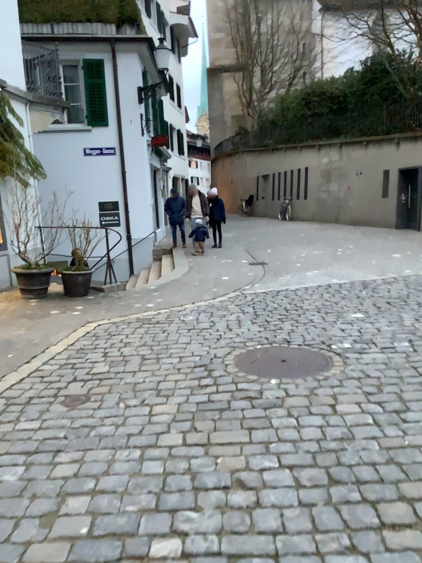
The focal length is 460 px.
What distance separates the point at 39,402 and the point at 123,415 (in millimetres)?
654

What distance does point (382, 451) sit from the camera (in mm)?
2281

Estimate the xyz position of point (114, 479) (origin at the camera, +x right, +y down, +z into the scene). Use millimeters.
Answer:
(-447, 953, 2166)

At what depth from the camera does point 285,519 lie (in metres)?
1.85

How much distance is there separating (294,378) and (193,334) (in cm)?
149

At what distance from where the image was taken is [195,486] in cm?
209

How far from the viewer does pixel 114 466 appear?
2277 millimetres

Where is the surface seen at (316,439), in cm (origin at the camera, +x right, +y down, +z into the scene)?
(56, 86, 242)

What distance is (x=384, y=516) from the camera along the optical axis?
184 centimetres

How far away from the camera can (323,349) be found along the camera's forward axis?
385cm

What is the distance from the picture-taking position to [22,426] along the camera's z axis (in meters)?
2.74

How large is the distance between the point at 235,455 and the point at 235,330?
2.31 m

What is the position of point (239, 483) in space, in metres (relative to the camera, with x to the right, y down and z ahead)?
(0.13, 0.94, 2.09)

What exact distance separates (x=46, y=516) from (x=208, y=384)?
1.48 meters

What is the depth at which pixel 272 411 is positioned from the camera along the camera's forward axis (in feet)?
9.10

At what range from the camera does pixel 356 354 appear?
3686mm

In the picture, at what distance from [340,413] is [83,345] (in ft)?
8.36
